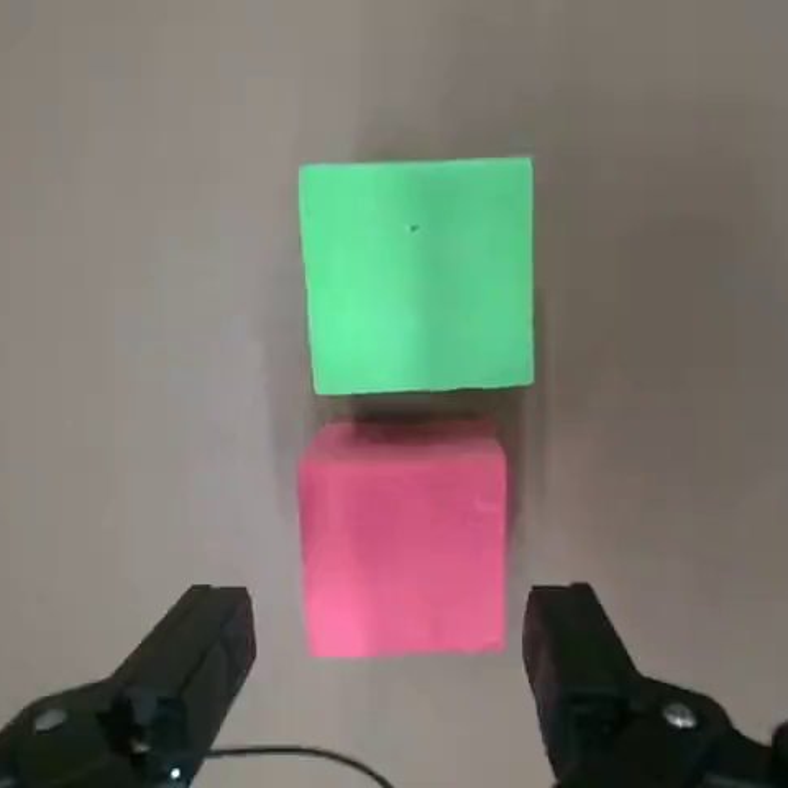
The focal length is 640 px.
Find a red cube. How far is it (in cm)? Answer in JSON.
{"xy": [403, 534], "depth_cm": 18.1}
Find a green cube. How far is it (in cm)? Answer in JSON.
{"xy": [416, 276], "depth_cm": 16.7}
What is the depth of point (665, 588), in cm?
24.5
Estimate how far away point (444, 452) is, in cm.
18.9
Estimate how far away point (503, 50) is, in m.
0.209
